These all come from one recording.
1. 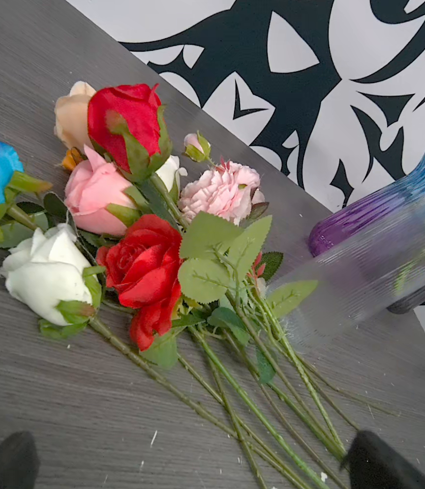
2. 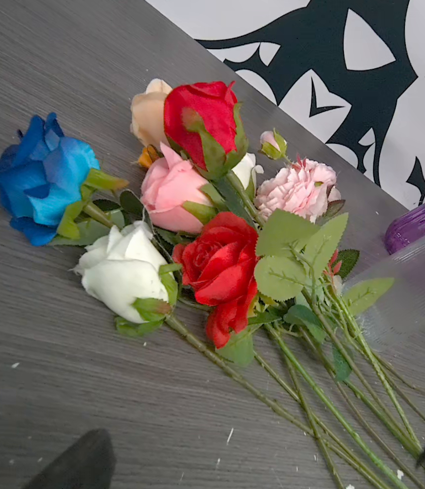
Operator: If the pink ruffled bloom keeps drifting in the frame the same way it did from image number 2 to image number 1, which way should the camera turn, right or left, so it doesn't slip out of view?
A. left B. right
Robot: A
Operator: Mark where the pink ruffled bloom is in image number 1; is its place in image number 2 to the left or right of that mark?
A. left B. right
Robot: B
